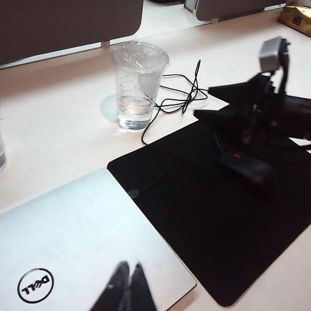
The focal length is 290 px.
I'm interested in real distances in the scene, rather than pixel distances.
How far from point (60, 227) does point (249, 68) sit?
651 mm

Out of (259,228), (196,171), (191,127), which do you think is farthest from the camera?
(191,127)

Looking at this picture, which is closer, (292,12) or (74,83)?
(74,83)

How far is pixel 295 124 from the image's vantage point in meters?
0.397

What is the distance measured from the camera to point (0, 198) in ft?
1.466

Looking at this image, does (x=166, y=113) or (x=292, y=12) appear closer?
(x=166, y=113)

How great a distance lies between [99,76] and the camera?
0.692 m

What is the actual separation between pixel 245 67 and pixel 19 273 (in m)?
0.719

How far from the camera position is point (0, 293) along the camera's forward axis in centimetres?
34.3

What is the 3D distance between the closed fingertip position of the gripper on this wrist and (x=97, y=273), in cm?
30.7

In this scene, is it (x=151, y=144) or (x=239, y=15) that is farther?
(x=239, y=15)

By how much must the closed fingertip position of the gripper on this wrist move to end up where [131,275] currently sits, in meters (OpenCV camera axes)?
(-0.022, 0.115, 0.283)

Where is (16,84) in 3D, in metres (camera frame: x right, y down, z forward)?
(-0.293, -0.149, 0.630)

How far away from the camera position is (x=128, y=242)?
15.96 inches

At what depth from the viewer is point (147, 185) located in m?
0.491

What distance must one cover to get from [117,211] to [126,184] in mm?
62

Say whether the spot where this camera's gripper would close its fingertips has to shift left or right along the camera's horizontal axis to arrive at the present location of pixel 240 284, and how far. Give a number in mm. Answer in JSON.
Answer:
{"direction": "right", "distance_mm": 124}

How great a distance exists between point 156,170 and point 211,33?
60.4 cm

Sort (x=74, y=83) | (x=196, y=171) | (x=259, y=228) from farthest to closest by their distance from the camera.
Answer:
(x=74, y=83) → (x=196, y=171) → (x=259, y=228)

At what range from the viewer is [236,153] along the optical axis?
1.792 feet

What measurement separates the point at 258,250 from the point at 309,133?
0.609ft

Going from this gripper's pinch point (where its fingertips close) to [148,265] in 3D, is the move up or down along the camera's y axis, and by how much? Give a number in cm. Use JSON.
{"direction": "down", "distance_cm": 10.7}

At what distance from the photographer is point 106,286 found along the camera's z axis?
36.4 centimetres

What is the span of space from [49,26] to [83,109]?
207mm

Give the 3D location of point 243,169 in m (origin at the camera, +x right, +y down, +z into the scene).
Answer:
(0.155, 0.023, 0.513)

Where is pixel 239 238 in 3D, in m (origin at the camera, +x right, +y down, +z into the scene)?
(0.128, 0.127, 0.448)

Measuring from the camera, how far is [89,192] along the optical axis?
451 millimetres
